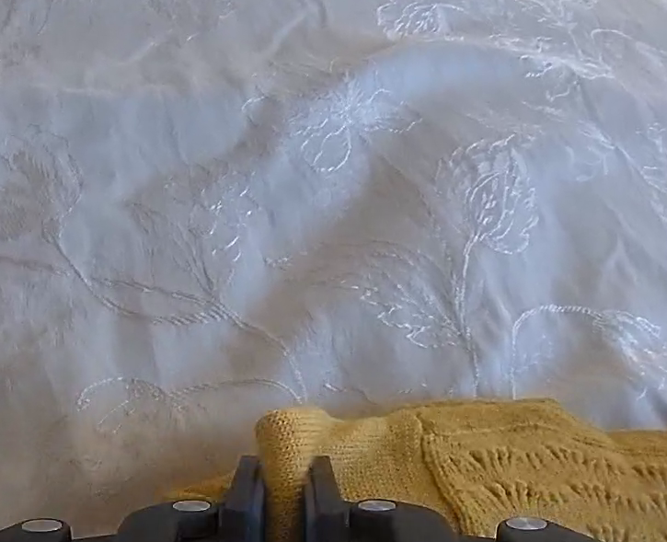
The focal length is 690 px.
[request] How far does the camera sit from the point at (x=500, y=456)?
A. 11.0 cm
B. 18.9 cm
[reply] B. 18.9 cm
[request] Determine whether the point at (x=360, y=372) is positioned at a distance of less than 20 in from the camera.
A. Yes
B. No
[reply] A. Yes
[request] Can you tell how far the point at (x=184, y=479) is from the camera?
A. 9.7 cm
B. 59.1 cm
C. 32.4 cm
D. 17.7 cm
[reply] D. 17.7 cm
